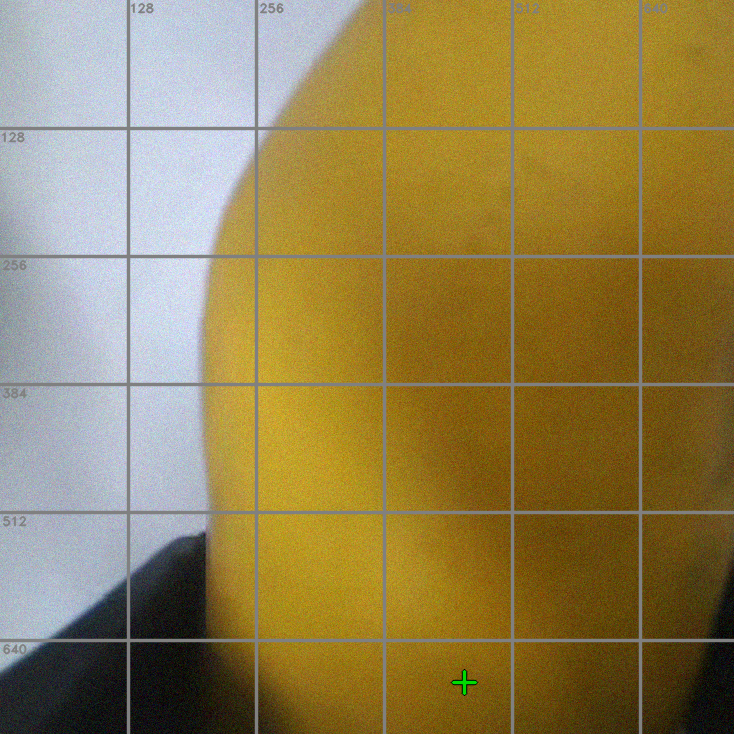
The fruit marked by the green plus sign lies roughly 0.047 metres from the fingertips.
